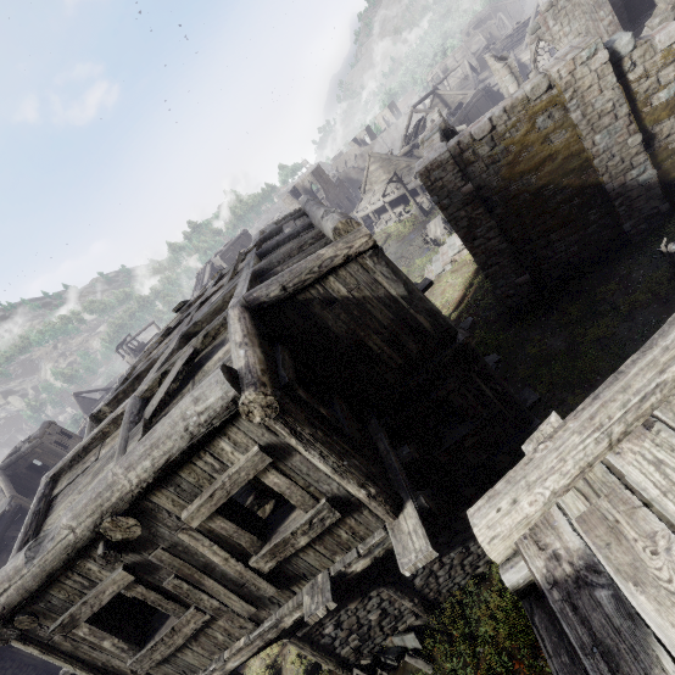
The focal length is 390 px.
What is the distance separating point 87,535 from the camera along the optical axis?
4682 mm

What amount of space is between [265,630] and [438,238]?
27.1 metres

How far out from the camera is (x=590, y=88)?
1103 centimetres

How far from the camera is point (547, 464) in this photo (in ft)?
8.79

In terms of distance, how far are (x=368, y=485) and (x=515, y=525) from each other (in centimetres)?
252

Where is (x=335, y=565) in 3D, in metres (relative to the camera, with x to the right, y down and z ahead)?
(-0.02, 3.14, 5.39)

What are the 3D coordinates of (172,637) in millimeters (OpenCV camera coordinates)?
(-2238, 4082, 5418)

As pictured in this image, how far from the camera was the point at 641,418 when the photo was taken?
2.45m

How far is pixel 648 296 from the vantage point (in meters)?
11.5

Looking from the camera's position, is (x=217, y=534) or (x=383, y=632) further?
(x=383, y=632)

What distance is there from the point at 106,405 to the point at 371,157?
3636 cm

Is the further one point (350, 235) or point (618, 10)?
point (618, 10)

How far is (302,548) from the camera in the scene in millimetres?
5261

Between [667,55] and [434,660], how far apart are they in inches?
657

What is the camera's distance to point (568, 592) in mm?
2258

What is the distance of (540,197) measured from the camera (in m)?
13.3

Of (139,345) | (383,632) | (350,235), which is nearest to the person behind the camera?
(350,235)

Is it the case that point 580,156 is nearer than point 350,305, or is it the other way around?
point 350,305

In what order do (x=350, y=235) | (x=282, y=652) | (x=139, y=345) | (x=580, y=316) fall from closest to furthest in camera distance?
(x=350, y=235), (x=282, y=652), (x=580, y=316), (x=139, y=345)

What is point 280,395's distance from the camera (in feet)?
15.2

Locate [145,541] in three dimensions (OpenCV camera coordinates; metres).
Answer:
(-2.36, 2.51, 4.91)

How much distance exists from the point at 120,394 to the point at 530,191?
13928mm

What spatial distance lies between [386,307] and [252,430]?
3224 mm
